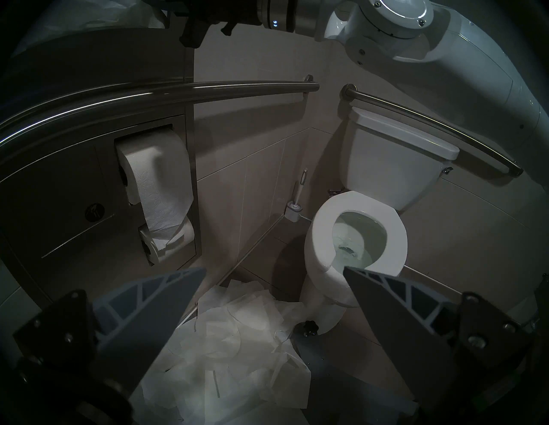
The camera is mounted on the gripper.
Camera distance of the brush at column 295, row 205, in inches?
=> 55.2 inches.
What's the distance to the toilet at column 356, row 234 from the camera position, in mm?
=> 943 millimetres.
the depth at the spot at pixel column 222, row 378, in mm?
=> 617 millimetres.
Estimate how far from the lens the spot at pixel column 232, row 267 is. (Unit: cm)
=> 106.4 centimetres.
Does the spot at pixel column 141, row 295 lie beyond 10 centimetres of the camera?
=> No.
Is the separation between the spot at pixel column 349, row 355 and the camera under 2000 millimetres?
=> Yes.
